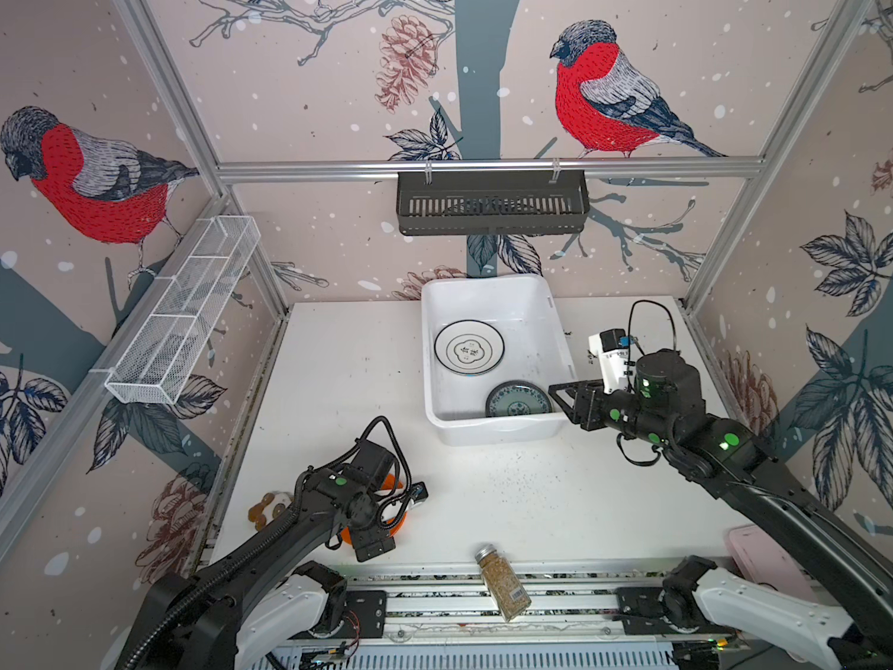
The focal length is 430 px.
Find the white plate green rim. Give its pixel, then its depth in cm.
(464, 347), 111.1 cm
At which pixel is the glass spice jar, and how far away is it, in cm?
(512, 599), 72.3 cm
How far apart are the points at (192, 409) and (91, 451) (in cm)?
23.8
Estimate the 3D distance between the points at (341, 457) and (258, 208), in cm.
68.7
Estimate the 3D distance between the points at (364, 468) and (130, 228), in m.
0.579
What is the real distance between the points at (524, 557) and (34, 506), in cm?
73.2
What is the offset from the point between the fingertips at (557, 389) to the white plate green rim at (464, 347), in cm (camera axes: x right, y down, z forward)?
-15.4, -6.5, 39.9
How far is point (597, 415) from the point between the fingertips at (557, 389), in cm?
10.3
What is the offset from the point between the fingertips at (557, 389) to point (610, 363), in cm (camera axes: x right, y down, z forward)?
6.1, -4.7, -8.1
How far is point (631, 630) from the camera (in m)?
0.728
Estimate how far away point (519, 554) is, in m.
0.814
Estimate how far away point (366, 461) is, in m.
0.694
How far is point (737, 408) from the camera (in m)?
1.065
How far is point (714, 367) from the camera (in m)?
1.149
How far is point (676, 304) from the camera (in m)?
1.242
